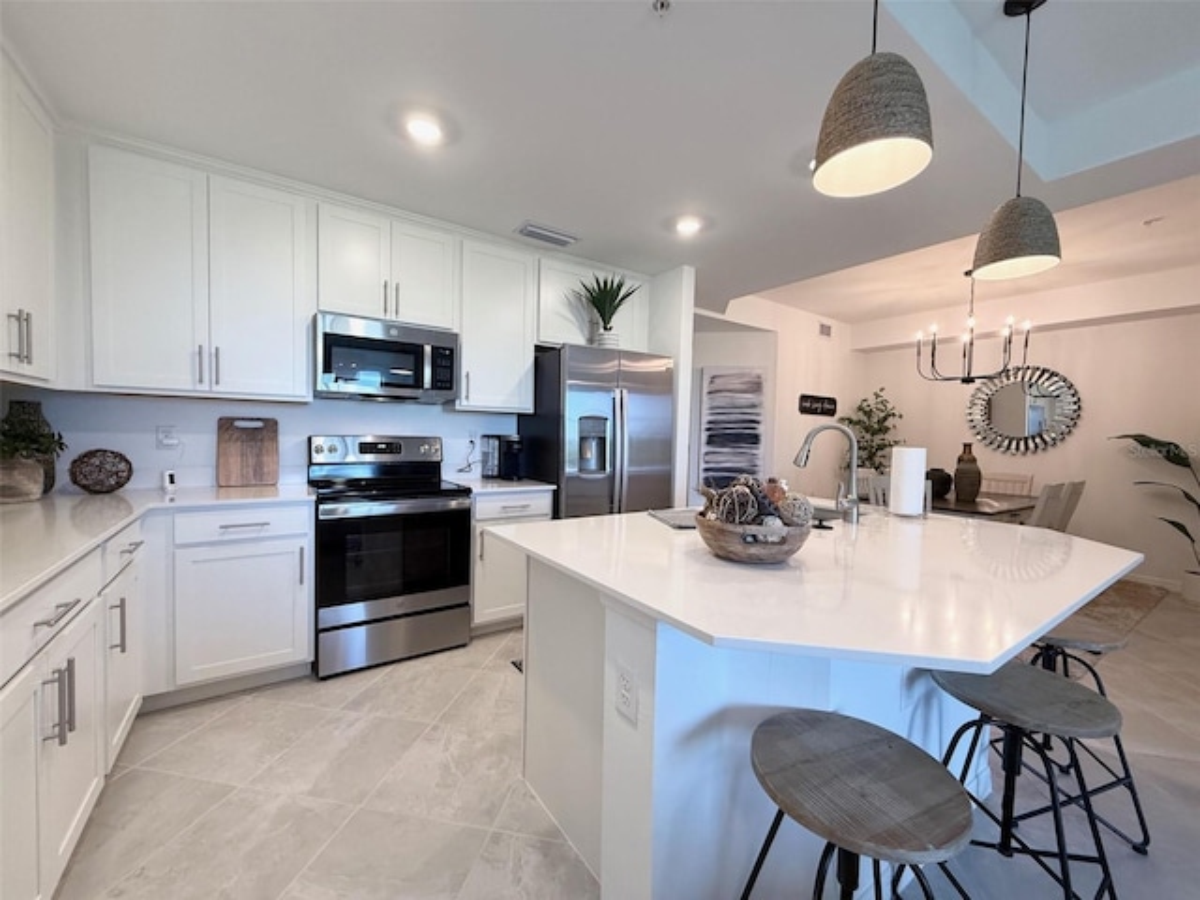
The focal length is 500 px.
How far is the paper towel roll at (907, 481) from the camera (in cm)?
211.9
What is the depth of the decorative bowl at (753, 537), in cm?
123.3
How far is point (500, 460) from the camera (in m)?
3.45
